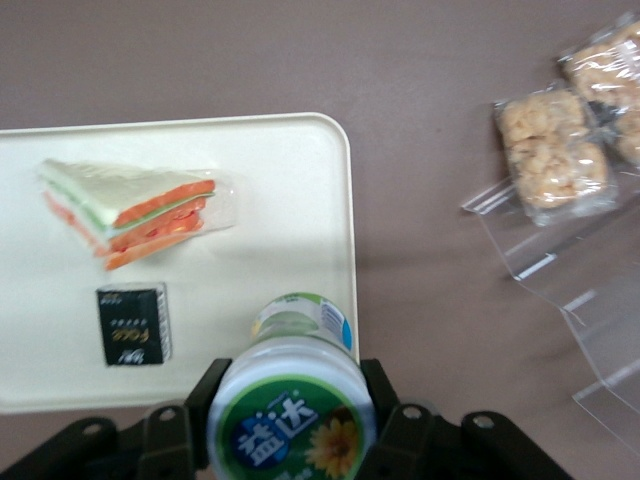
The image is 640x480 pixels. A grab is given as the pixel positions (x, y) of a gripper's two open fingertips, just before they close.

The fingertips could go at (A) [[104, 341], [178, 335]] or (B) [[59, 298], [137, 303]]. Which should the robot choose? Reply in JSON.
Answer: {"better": "A", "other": "finger_hits_object"}

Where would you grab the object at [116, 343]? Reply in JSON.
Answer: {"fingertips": [[97, 334], [184, 337]]}

